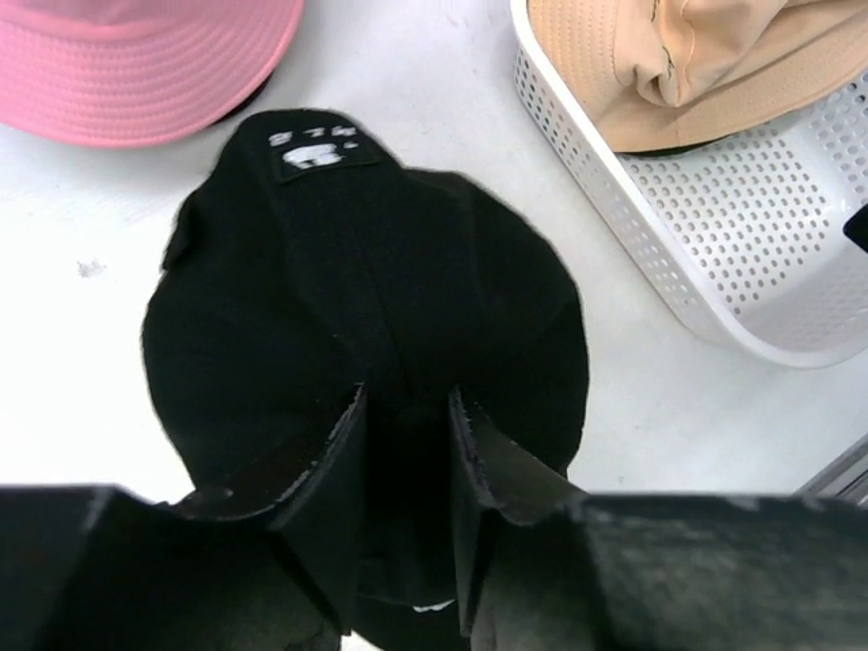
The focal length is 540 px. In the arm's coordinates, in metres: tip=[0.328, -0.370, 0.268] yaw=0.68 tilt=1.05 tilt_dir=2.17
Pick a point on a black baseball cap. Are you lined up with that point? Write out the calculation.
Black baseball cap: at (353, 271)
Going straight down, the gripper lands at: (413, 392)
Offset right in the picture ≈ -0.018 m
Offset up in the picture ≈ 0.034 m
Picture right, in the arm's axes = (cos(yaw), sin(yaw)) = (cos(0.68), sin(0.68)) = (0.778, 0.629)
Picture up, in the arm's axes = (-sin(yaw), cos(yaw)) = (-0.629, 0.778)
Move = offset right × picture right + offset up × picture up = -0.018 × (0.778, 0.629) + 0.034 × (-0.629, 0.778) = (-0.035, 0.015) m
New position = tip + move = (0.328, -0.370) + (-0.035, 0.015) = (0.293, -0.355) m
Length of the move = √((-0.035)² + 0.015²) = 0.038 m
Lined up (within 0.02 m)? 0.038 ≥ 0.02, so no
